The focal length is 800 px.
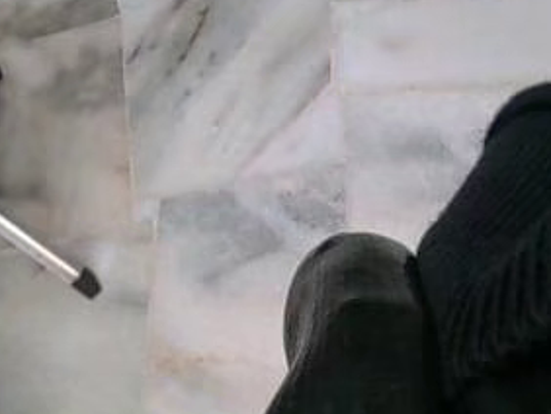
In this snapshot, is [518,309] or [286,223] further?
[286,223]

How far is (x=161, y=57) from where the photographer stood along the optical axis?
1.081 m

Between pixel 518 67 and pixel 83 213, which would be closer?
pixel 518 67

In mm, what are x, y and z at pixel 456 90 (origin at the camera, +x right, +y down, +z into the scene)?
(194, -125, 832)

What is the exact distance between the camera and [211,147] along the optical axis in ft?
3.230

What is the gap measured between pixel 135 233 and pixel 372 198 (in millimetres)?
323

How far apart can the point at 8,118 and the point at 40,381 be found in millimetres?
415

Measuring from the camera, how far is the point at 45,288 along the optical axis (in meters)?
1.058

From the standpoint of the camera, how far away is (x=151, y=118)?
105.6 centimetres

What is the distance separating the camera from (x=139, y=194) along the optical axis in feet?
3.360

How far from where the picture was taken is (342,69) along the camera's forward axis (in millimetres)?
917

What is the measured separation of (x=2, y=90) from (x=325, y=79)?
56.5 cm

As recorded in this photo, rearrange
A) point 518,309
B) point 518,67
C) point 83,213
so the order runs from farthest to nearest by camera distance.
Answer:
point 83,213
point 518,67
point 518,309

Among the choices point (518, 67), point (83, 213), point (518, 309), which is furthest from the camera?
point (83, 213)

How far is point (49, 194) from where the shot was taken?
1112mm

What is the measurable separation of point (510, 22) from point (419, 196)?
0.694ft

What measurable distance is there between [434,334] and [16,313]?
42.15 inches

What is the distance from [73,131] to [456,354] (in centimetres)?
111.1

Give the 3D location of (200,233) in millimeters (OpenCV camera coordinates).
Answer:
(-87, 31, 954)

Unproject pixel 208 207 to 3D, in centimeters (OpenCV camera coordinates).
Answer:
(-7.8, 0.1, 95.9)

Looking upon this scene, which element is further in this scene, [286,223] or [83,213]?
[83,213]

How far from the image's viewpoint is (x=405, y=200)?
0.826 metres

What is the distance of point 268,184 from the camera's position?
92.3 centimetres
